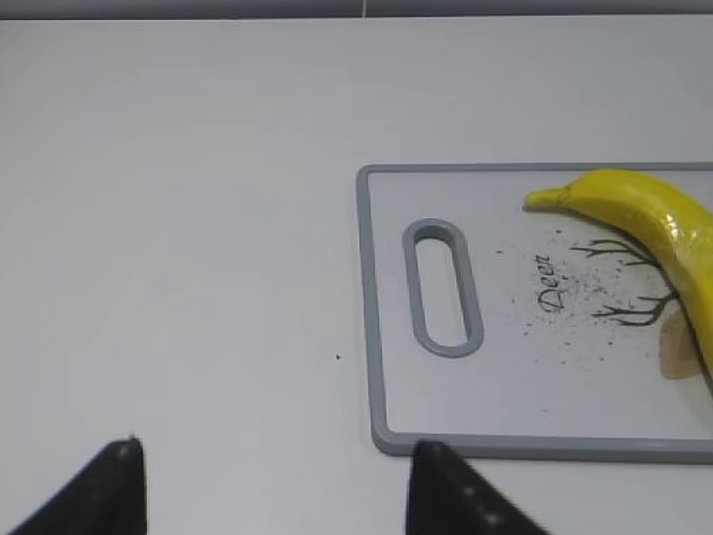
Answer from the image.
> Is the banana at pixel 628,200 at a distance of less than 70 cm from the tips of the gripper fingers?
Yes
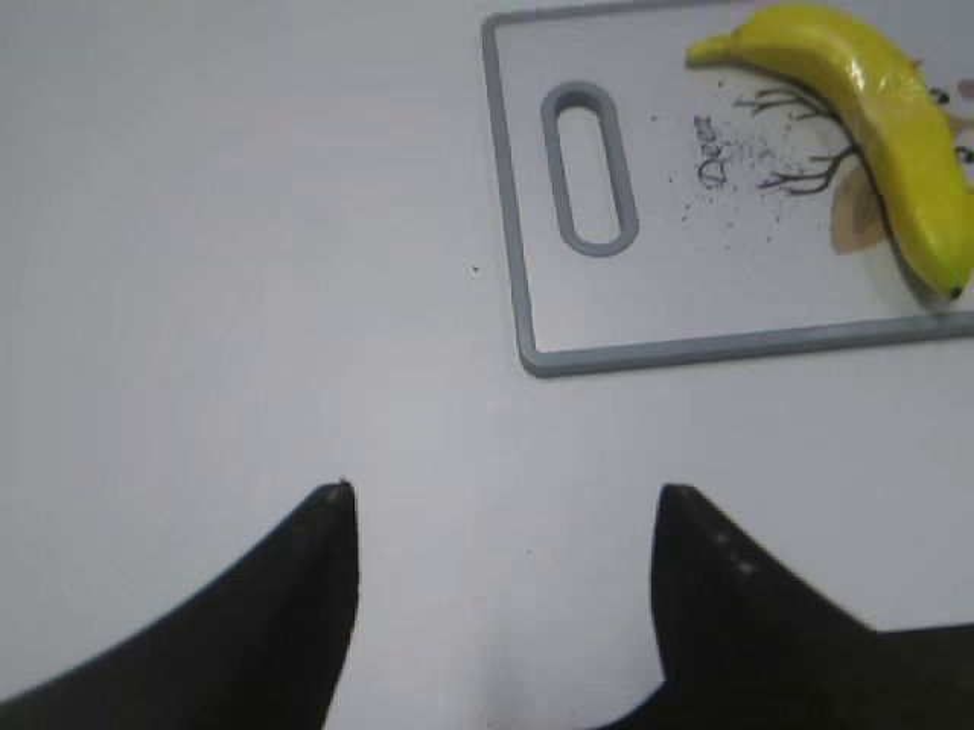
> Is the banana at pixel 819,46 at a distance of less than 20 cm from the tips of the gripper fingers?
No
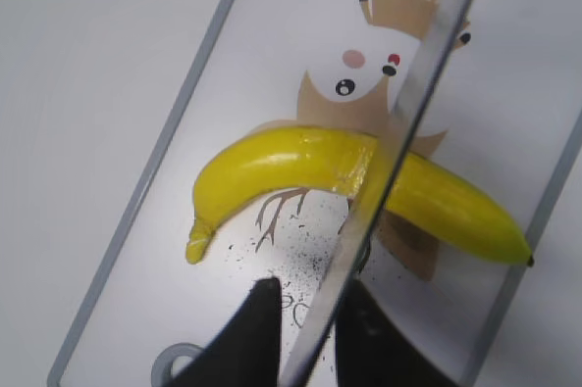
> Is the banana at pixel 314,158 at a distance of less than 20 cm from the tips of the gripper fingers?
Yes
